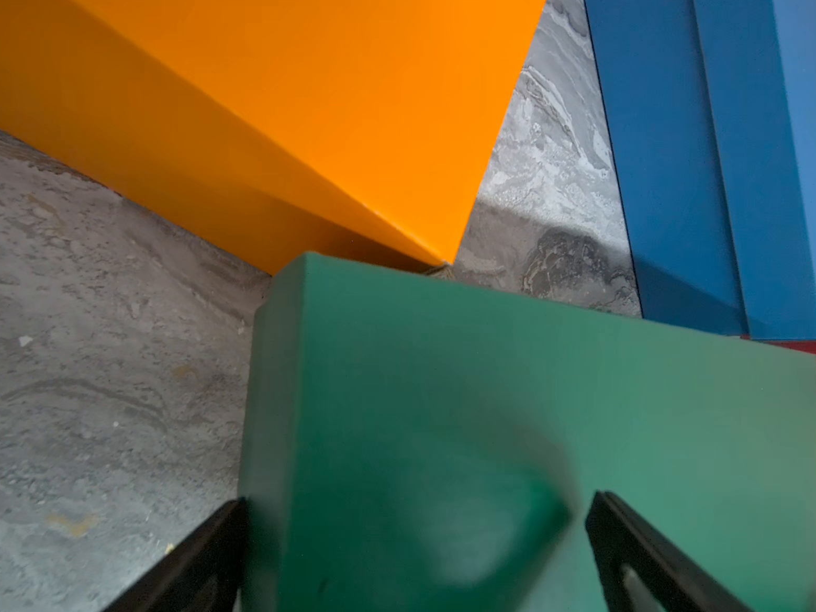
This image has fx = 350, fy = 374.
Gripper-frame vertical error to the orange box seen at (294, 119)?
Up 8.8cm
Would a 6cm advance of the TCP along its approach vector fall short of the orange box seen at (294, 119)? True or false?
False
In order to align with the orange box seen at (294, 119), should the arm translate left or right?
left
